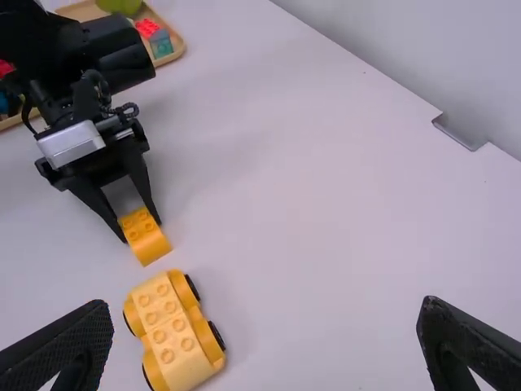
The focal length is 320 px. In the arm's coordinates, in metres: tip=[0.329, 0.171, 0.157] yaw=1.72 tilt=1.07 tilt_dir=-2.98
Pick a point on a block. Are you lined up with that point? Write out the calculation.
Block: pixel (147, 240)
Spot straight below the gripper: (271, 384)
Offset right in the image ≈ -0.117 m
Offset up in the image ≈ 0.120 m
Image right, in the arm's axes = (cos(yaw), sin(yaw)) = (cos(1.72), sin(1.72)) = (-0.149, 0.989)
Image up, in the arm's axes = (-sin(yaw), cos(yaw)) = (-0.989, -0.149)
Move = offset right × image right + offset up × image up = -0.117 × (-0.149, 0.989) + 0.120 × (-0.989, -0.149) = (-0.101, -0.134) m
Goal = tip + move = (0.329, 0.171) + (-0.101, -0.134) = (0.228, 0.037) m
Distance to move = √((-0.101)² + (-0.134)²) = 0.168 m
Lined up (within 0.02 m)? 0.168 ≥ 0.02, so no
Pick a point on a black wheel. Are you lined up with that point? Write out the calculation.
Black wheel: pixel (216, 333)
Spot straight below the gripper: (271, 384)
Offset right in the image ≈ -0.044 m
Offset up in the image ≈ 0.035 m
Image right, in the arm's axes = (cos(yaw), sin(yaw)) = (cos(1.72), sin(1.72)) = (-0.149, 0.989)
Image up, in the arm's axes = (-sin(yaw), cos(yaw)) = (-0.989, -0.149)
Move = offset right × image right + offset up × image up = -0.044 × (-0.149, 0.989) + 0.035 × (-0.989, -0.149) = (-0.028, -0.049) m
Goal = tip + move = (0.329, 0.171) + (-0.028, -0.049) = (0.301, 0.122) m
Distance to move = √((-0.028)² + (-0.049)²) = 0.056 m
Lined up (within 0.02 m)? 0.056 ≥ 0.02, so no
